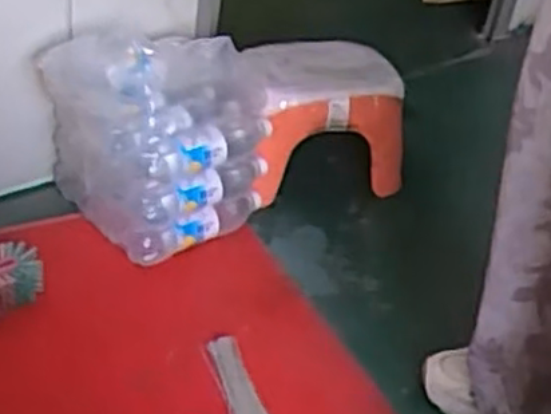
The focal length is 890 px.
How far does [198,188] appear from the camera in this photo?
1262 mm

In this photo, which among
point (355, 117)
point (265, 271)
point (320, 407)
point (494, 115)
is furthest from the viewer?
point (494, 115)

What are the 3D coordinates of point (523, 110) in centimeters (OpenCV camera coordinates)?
(22.6, -8.8, 83.2)

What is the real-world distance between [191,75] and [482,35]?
95.0 centimetres

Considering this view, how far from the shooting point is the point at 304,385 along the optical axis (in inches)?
43.76

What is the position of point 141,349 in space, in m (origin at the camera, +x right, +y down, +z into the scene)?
(-0.174, 0.184, 1.148)

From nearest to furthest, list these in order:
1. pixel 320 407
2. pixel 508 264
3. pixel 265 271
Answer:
pixel 508 264 → pixel 320 407 → pixel 265 271

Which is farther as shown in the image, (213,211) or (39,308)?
(213,211)

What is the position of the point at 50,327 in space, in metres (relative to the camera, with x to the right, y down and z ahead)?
(-0.297, 0.158, 1.158)

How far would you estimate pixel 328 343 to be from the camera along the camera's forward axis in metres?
1.161

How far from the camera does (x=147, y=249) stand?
125.9cm

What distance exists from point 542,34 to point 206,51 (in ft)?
2.034

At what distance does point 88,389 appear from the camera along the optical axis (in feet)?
3.586

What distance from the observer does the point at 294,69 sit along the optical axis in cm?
146.7

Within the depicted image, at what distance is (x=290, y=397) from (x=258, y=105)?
456 mm

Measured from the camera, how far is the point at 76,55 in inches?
49.64

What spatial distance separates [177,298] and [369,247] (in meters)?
0.338

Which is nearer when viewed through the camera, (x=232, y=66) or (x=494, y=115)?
(x=232, y=66)

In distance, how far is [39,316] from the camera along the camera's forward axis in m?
1.163

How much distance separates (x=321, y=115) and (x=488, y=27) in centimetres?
78.4

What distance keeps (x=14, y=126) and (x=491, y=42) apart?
1.096 meters

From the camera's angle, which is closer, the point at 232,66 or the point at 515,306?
the point at 515,306

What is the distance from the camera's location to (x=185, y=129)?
4.088 ft
